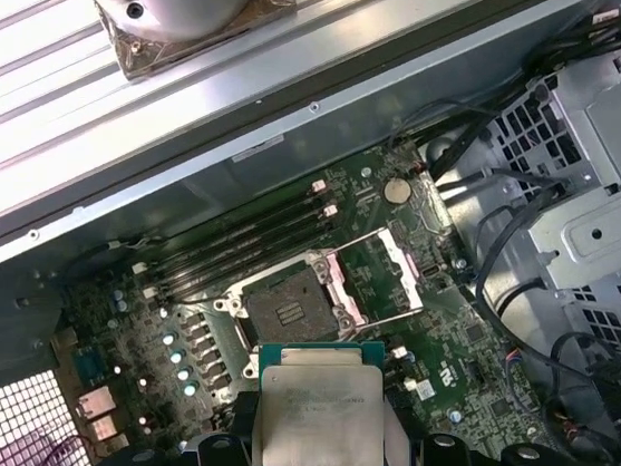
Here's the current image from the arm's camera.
> I need the depth offset of pixel x=31, y=40 relative to pixel x=86, y=217, please.
18.7 centimetres
> Which of pixel x=269, y=73 and the cpu cover at x=408, y=270 is at the front, depth-wise?
the cpu cover at x=408, y=270
> What is the distance between the camera and pixel x=288, y=235?
34.1 centimetres
> what depth is pixel x=300, y=87 at
19.9 centimetres
> If you measured straight from pixel x=54, y=145 to the cpu cover at x=408, y=270 with a ruler, what would you get?
31.2 centimetres
> does the camera sit more than 16 centimetres from pixel x=54, y=145
yes
> For this image, determine the depth of pixel x=248, y=330.
33.4 centimetres
